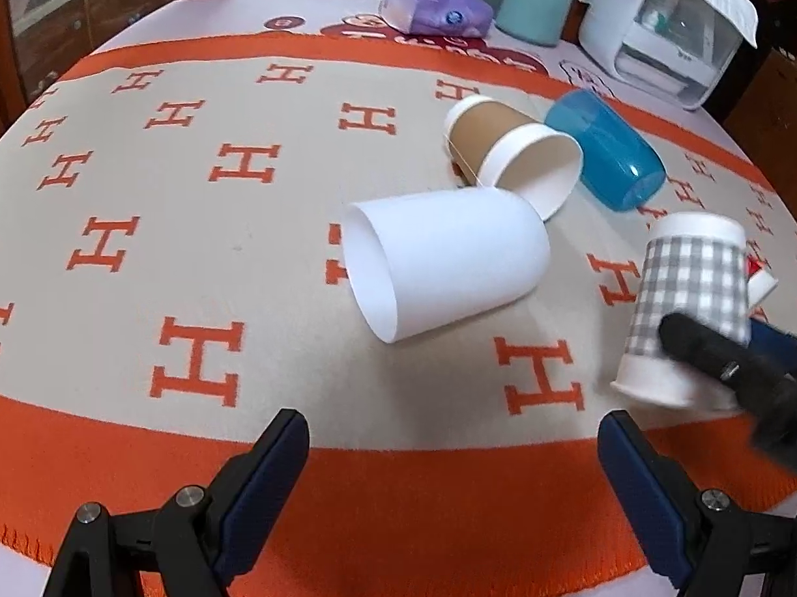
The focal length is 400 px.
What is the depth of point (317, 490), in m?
0.148
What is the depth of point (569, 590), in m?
0.145
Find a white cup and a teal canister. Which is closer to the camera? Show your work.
White cup: pixel (437, 258), depth ~ 16.4 cm
Teal canister: pixel (535, 6), depth ~ 49.1 cm
Depths: 16.4 < 49.1
Answer: white cup
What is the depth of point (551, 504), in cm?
16.8
